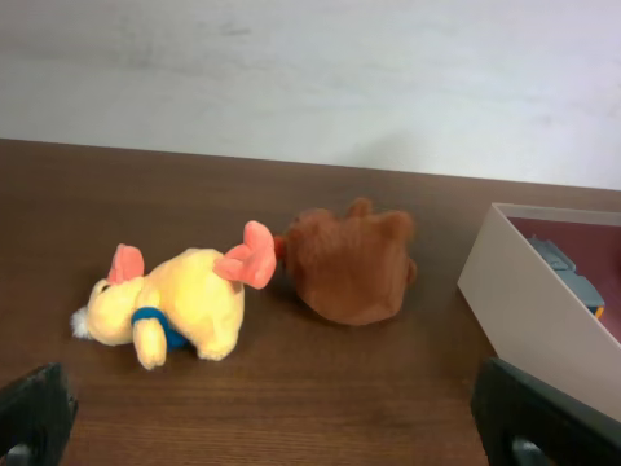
Give the along-axis distance from the fingertip plane to the brown plush toy. Roughly is fine. Tell me briefly.
0.22 m.

how far sideways is the brown plush toy from the tool tip
Roughly is fine. Tell me briefly.
Approximately 0.05 m to the right.

